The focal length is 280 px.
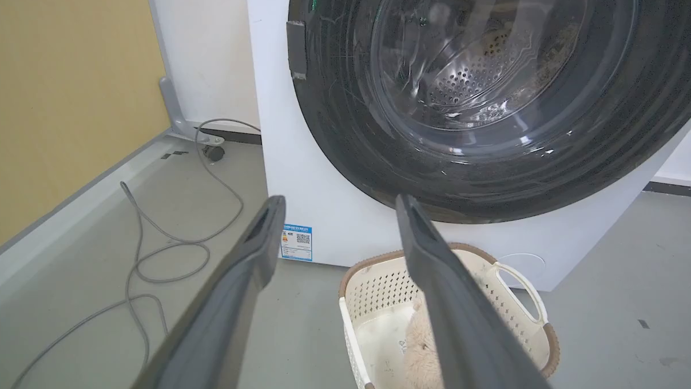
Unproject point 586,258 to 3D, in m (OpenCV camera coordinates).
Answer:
(0.631, 0.170, 0.711)

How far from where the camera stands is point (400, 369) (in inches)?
19.02

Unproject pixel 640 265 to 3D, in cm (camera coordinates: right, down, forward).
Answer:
(78.8, 19.1, 70.3)

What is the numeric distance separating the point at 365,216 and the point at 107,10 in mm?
838

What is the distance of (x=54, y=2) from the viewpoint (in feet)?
1.795

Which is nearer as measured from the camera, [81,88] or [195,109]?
[81,88]

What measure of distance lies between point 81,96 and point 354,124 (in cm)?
73.1

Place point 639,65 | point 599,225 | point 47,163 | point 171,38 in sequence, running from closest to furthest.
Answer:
point 639,65
point 599,225
point 47,163
point 171,38

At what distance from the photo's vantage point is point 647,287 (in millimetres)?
649

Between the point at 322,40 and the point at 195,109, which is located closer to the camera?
the point at 322,40

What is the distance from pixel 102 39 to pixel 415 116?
817 mm

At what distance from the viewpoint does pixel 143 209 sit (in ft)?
2.541

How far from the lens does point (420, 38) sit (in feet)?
1.189

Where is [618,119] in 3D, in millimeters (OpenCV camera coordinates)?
(356, -98, 345)

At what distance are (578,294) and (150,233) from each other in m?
1.052

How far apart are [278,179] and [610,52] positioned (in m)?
0.498

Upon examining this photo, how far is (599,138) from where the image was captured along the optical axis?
363mm

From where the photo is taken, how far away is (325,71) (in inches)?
13.22

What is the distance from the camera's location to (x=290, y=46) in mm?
315

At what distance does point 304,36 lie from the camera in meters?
0.306

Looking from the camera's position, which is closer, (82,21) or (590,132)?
(590,132)

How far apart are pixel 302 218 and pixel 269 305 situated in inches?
7.87

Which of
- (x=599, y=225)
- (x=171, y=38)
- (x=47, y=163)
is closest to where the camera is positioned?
(x=599, y=225)
